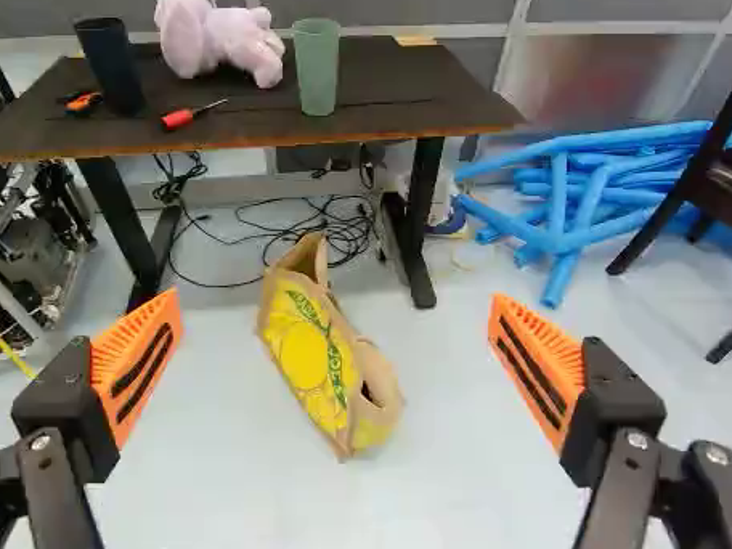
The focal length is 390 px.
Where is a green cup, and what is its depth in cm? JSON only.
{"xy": [315, 37], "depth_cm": 67.7}
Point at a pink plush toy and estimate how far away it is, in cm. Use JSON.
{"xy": [201, 34], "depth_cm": 81.8}
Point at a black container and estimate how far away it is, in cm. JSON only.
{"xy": [101, 34], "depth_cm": 67.6}
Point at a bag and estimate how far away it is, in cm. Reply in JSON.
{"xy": [337, 371], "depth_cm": 85.7}
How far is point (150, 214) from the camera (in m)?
1.550
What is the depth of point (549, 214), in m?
1.368
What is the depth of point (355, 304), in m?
1.231
